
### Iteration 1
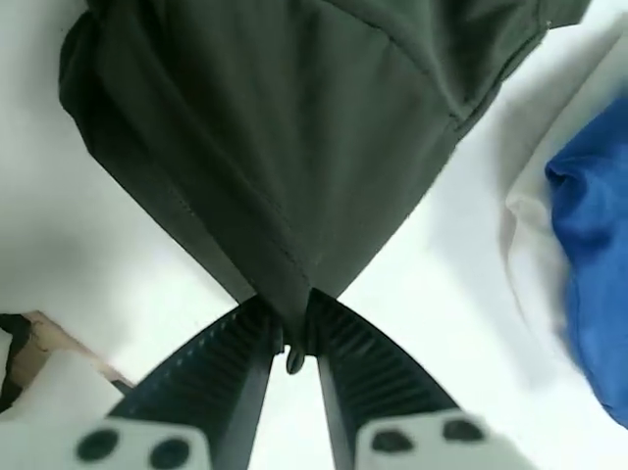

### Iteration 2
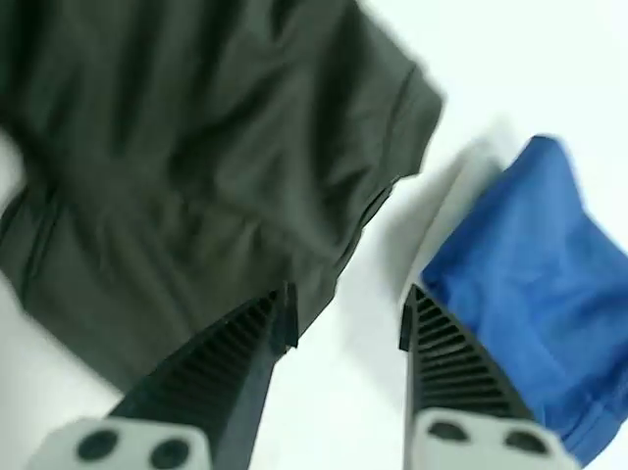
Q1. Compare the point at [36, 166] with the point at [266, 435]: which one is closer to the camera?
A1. The point at [36, 166]

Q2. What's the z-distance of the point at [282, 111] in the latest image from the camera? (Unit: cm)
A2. 22.0 cm

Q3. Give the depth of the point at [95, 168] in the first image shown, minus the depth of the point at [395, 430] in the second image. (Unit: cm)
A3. -8.9 cm

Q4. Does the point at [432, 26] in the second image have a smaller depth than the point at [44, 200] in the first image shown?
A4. No

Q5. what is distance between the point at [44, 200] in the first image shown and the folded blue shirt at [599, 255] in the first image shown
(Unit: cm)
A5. 20.6 cm

